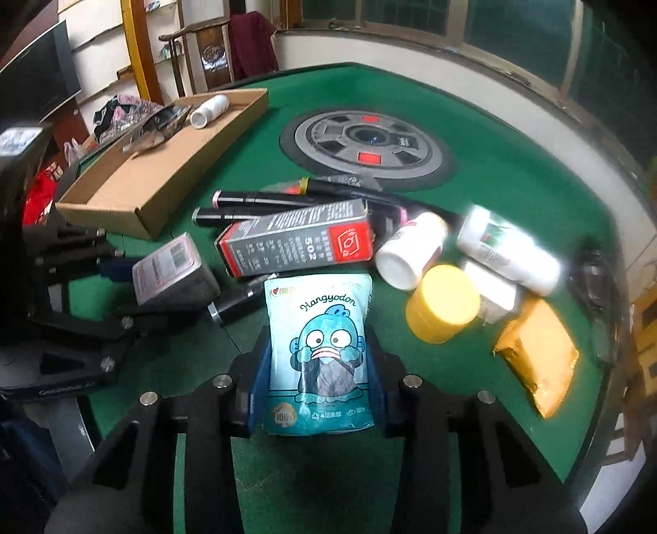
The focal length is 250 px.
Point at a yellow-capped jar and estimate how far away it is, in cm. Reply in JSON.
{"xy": [442, 302], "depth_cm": 12.2}
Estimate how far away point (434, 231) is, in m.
0.151
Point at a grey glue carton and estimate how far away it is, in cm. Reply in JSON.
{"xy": [296, 242], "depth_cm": 12.7}
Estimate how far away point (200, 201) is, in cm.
21.4
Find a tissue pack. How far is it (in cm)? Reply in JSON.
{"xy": [320, 353], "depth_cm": 8.8}
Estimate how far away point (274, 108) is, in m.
0.346
